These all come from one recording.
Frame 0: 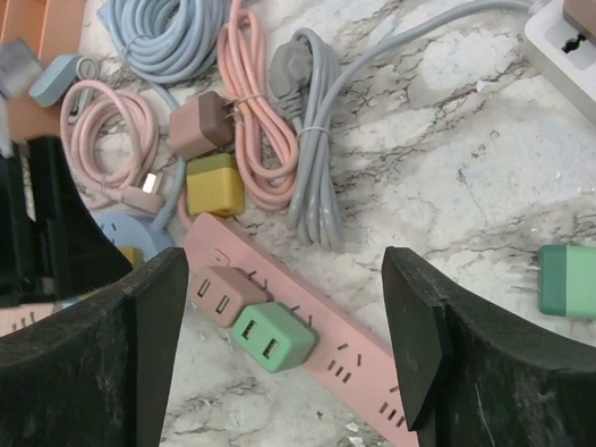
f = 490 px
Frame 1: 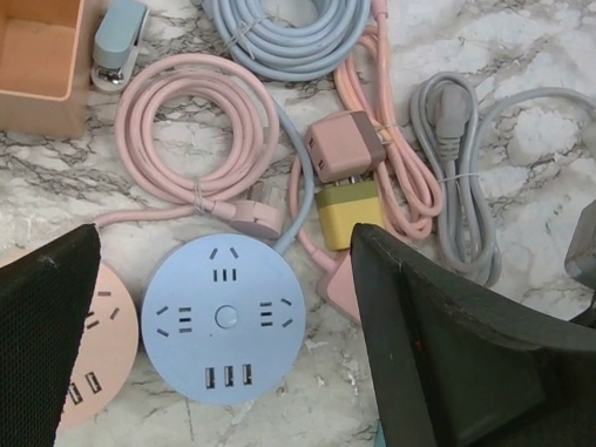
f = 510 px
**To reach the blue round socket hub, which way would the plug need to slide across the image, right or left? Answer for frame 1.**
Left.

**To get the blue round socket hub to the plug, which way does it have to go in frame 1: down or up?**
Up.

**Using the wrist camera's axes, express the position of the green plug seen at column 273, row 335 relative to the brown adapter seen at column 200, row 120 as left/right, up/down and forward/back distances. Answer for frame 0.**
0.064 metres right, 0.141 metres down, 0.089 metres back.

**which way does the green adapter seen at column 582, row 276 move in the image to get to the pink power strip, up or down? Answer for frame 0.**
Down.

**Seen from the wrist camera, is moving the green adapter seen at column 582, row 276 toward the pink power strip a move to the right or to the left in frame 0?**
Left.

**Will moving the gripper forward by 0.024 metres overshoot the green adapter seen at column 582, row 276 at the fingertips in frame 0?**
No.

